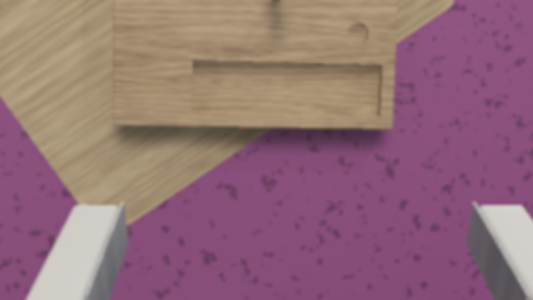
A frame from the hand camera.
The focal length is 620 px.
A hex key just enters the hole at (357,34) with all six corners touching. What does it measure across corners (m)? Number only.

0.015

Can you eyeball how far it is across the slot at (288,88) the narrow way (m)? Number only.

0.034

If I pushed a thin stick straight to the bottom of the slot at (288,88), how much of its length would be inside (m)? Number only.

0.006

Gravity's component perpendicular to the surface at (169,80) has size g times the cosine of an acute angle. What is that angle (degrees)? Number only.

0

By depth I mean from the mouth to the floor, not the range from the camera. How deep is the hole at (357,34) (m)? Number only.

0.003

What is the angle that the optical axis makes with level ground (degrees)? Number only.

81

